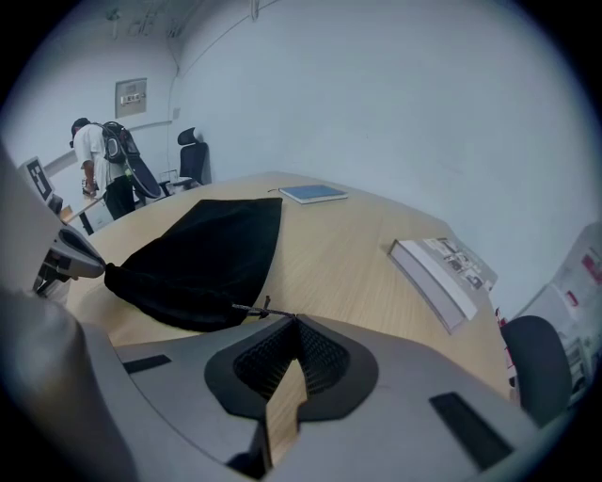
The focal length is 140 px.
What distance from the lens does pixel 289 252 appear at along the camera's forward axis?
22.6 centimetres

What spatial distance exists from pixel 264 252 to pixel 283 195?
299 mm

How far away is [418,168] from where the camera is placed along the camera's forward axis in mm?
463

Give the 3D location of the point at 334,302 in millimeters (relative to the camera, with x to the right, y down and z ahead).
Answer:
(43, 70, 160)

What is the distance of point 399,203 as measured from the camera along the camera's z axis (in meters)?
0.552

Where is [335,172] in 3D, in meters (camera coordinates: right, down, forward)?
(0.195, -0.380, 0.693)

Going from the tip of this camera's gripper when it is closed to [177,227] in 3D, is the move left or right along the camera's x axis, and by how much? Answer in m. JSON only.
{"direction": "left", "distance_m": 0.256}

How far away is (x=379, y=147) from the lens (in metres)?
0.518

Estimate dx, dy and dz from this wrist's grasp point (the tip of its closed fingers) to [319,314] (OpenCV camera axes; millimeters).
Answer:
(30, 25, 40)

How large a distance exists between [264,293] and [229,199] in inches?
14.13

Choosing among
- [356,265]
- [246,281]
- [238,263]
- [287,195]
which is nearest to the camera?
[246,281]

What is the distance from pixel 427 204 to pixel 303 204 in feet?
1.927

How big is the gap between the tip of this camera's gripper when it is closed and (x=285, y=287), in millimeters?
67

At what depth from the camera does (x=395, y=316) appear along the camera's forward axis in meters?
0.143

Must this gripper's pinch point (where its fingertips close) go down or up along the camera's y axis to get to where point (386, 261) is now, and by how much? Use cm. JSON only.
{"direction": "up", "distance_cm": 2.3}

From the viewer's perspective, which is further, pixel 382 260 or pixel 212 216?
pixel 212 216

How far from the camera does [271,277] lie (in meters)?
0.183

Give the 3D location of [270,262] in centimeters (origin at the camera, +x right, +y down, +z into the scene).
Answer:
(-4.1, 2.6, 20.4)

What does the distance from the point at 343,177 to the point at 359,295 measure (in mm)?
676

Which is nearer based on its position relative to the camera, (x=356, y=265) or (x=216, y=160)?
(x=356, y=265)

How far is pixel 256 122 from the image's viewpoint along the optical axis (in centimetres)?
78.7

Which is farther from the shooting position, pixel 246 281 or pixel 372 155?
pixel 372 155

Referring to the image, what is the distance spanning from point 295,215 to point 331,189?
0.896 ft

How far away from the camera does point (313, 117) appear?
59.9cm

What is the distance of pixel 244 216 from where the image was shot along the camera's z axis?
11.30 inches

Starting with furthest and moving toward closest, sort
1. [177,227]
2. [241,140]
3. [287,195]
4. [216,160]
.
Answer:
[216,160] > [241,140] > [287,195] > [177,227]

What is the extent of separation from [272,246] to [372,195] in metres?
0.579
